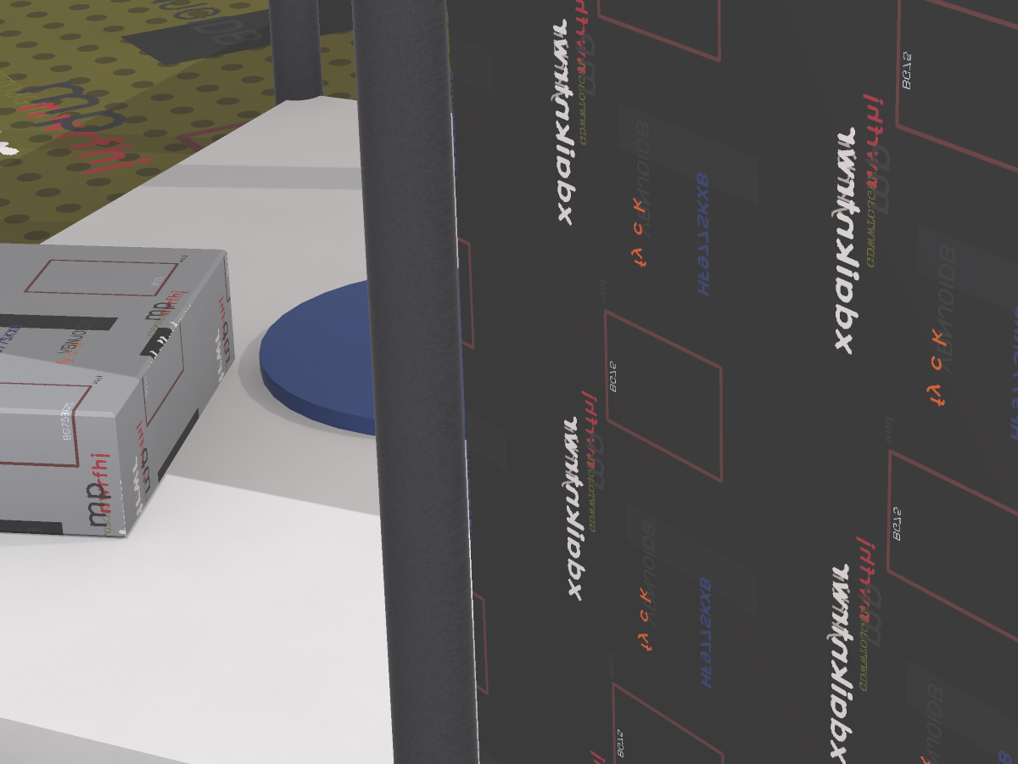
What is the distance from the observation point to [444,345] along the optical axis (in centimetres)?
45.3

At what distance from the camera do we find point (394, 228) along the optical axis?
0.444 meters

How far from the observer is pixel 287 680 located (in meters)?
0.539

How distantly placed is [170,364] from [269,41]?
0.347 m

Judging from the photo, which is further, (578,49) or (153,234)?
(153,234)

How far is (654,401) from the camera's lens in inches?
14.40

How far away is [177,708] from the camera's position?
20.89 inches

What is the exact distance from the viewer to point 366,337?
0.672m

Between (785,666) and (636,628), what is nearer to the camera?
(785,666)

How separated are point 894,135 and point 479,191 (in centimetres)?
8.4

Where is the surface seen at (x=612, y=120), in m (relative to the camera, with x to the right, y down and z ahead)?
(0.012, -0.031, 0.358)

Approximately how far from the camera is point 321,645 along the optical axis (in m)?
0.550

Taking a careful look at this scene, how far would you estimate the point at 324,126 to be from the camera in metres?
0.819

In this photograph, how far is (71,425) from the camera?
0.584 metres

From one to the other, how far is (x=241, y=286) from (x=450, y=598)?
0.842ft

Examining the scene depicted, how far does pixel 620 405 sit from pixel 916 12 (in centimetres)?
8.1

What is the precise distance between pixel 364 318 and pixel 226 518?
0.313 ft

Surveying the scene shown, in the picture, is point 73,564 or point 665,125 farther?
point 73,564

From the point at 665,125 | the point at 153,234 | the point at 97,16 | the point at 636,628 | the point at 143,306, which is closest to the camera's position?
the point at 665,125

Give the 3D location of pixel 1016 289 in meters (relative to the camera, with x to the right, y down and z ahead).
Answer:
(0.052, -0.009, 0.306)

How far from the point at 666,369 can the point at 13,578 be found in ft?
0.814

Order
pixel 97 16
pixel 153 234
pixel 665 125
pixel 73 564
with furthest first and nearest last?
pixel 97 16 > pixel 153 234 > pixel 73 564 > pixel 665 125

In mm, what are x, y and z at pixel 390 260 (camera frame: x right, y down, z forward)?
(-18, -18, 446)
